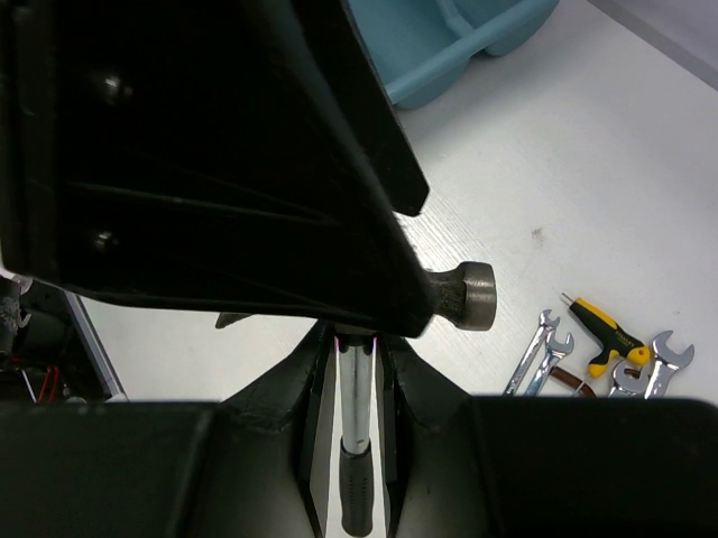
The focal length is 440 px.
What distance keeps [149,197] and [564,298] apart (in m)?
0.417

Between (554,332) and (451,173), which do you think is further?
(451,173)

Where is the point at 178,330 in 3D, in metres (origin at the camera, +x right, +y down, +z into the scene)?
(-0.189, 0.067, 0.472)

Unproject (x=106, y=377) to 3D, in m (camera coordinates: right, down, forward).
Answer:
(-0.265, 0.117, 0.466)

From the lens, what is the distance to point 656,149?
0.455m

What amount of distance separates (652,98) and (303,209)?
0.540 meters

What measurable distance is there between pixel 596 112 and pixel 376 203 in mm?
497

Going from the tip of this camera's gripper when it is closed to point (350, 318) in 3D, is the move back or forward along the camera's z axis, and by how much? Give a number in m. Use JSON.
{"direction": "back", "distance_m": 0.047}

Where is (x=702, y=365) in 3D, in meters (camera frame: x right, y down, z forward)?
(0.306, 0.087, 0.384)

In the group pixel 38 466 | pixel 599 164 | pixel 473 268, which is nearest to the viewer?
pixel 38 466

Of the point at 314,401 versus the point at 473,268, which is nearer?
the point at 314,401

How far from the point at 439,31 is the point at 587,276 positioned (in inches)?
12.40

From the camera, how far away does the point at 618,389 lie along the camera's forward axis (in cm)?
38.1

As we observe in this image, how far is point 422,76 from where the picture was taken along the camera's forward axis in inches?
16.48

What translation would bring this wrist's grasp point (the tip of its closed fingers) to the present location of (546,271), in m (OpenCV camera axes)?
(0.188, -0.016, 0.283)

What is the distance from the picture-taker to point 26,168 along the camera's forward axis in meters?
0.070

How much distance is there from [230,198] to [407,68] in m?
0.495

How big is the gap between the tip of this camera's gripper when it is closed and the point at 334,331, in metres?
0.021

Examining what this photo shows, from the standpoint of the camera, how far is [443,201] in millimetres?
473

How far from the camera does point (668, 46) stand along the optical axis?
0.495m

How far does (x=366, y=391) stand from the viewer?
137 millimetres

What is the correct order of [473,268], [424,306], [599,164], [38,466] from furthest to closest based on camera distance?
[599,164] > [473,268] > [424,306] > [38,466]

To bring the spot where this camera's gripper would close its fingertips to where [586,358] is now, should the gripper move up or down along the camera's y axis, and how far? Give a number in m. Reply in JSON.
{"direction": "down", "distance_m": 0.062}

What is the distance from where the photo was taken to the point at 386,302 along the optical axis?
0.099 meters

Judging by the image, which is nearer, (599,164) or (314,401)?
(314,401)

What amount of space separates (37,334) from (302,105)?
0.488 m

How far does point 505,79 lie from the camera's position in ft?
1.678
